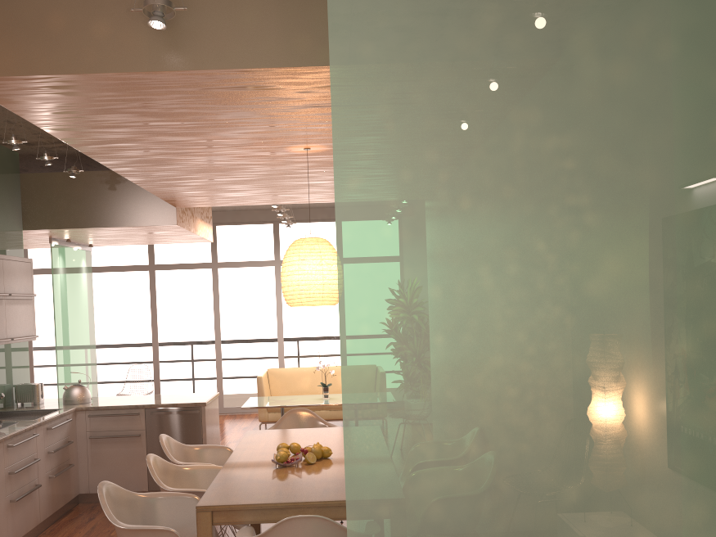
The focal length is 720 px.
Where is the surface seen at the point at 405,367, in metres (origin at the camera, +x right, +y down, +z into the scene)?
(0.14, 0.29, 2.06)

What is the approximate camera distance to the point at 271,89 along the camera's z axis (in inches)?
136

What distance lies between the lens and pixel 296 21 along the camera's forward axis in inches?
125

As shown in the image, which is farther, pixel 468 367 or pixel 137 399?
pixel 137 399

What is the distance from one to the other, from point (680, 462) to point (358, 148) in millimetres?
1298

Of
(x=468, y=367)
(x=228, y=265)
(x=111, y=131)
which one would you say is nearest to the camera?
(x=468, y=367)

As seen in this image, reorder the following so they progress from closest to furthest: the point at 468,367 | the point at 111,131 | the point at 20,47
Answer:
the point at 468,367 → the point at 20,47 → the point at 111,131

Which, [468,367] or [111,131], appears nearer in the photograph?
[468,367]

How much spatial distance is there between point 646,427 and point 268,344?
9.93m

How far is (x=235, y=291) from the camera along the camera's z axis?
11.7 metres

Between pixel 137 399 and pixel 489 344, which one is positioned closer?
pixel 489 344

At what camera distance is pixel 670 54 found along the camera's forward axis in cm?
213

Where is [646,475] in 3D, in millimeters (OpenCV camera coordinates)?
(837, 599, 2069)

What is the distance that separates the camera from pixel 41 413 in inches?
254

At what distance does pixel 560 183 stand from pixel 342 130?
0.64m

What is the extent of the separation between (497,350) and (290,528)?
1.55 meters

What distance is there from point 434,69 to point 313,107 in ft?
5.86

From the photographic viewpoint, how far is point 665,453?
2074mm

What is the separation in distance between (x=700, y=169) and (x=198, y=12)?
2119mm

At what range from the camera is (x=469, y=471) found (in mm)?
2054

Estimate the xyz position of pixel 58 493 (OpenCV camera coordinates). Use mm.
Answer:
(-2570, 1923, 6026)

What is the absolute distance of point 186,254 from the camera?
1174cm

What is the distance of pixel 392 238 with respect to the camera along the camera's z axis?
208cm
